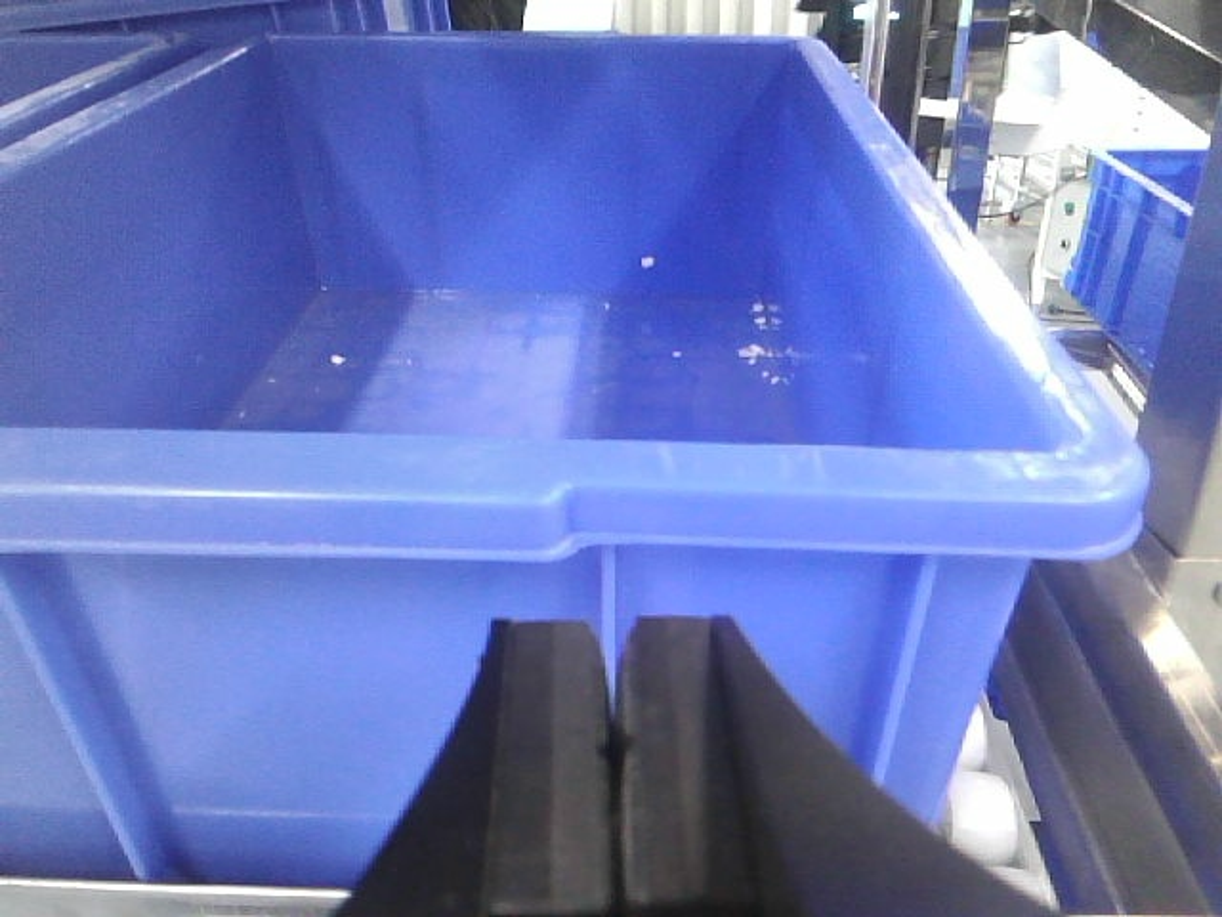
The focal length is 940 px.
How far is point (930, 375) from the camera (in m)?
0.287
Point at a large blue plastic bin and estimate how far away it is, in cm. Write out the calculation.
Position in the image: (1142, 190)
Opposite edges: (1108, 331), (1150, 152)
Size in pixels = sqrt((1150 - 1108)^2 + (331 - 152)^2) = 184 px
True size: about 18.5 cm
Depth = focal length * true size / size in pixels = 940 * 18.5 / 184 = 94.5 cm
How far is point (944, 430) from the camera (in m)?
0.274
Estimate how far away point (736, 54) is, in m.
0.573
